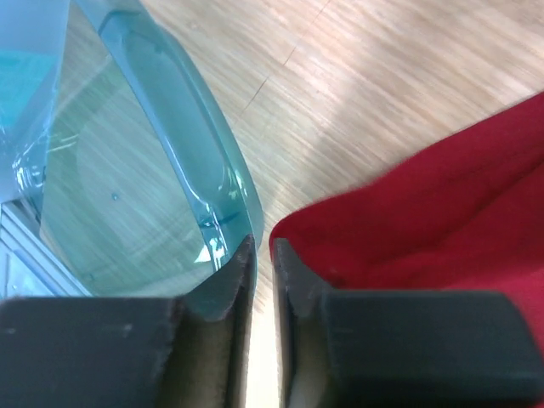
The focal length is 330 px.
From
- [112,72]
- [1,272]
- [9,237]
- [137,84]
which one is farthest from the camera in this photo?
[1,272]

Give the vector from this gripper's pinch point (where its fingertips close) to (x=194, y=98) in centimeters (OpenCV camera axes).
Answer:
(-3.3, -6.7, 0.3)

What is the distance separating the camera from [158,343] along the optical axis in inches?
1.26

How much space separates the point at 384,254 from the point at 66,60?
0.30 meters

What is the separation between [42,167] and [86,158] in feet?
0.27

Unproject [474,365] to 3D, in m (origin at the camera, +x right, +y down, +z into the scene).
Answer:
(0.019, 0.015, 0.030)

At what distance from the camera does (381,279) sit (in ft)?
0.66

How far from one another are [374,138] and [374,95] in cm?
2.3

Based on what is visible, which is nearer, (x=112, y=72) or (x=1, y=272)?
(x=112, y=72)

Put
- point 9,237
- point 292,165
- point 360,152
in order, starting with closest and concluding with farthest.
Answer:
1. point 360,152
2. point 292,165
3. point 9,237

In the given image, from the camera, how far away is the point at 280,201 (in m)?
0.23

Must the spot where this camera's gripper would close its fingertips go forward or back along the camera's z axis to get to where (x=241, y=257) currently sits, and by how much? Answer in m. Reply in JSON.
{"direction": "back", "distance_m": 0.028}

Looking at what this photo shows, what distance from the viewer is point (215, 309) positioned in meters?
0.07

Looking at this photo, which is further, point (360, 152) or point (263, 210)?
point (263, 210)

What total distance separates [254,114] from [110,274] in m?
0.26

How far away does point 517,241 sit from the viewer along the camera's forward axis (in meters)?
0.17

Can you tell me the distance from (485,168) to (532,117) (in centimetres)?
2.9

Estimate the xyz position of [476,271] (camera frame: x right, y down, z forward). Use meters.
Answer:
(0.107, 0.035, 0.174)

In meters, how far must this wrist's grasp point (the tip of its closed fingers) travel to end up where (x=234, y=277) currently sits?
0.05

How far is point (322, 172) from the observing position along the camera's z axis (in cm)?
21.0

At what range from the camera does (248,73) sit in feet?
0.70

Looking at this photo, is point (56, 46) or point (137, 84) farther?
point (56, 46)

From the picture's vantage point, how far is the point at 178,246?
0.976ft

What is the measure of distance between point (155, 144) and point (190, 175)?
5.44 inches

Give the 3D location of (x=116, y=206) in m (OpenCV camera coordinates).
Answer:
(-0.151, 0.001, 0.322)

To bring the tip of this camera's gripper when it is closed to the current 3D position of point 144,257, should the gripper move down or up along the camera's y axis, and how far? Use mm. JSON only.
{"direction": "down", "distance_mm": 33}

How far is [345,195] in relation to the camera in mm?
207
